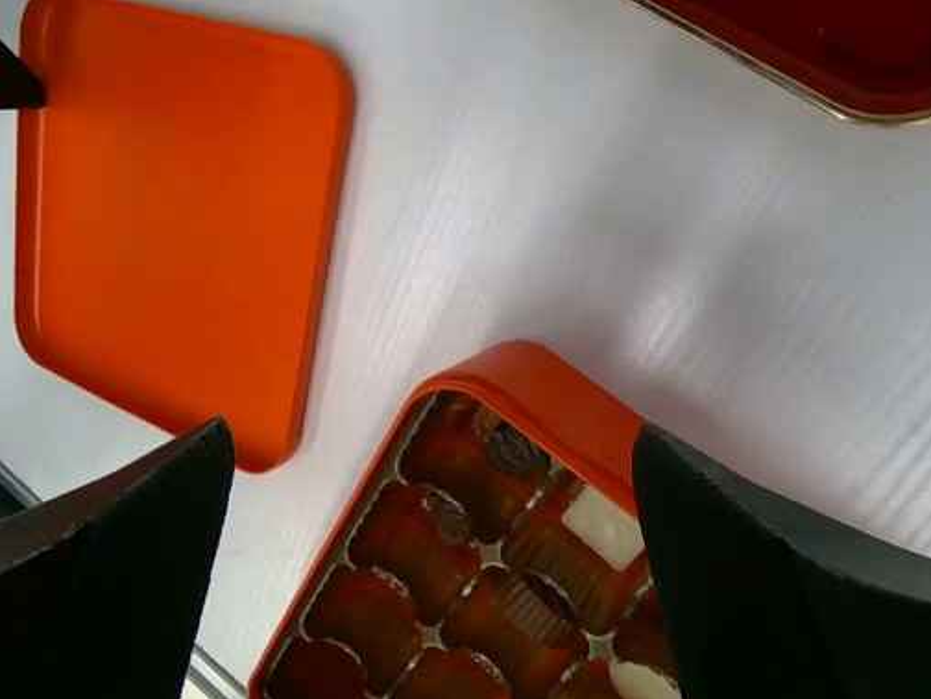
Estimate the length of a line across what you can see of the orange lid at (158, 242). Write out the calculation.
Actual span ~ 19.1 cm
Edge pixels: (131, 411), (196, 17)
Apparent span = sqrt((196 - 131)**2 + (411 - 17)**2) = 399 px
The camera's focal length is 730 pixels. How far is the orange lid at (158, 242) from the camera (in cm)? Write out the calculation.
Distance = focal length * actual span / apparent span = 730 * 19.1 / 399 = 34.9 cm
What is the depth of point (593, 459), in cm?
20.6
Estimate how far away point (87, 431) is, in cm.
39.2
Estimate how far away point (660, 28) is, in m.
0.223
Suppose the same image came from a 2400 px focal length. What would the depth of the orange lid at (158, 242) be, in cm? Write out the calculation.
Distance = focal length * actual span / apparent span = 2400 * 19.1 / 399 = 114.9 cm
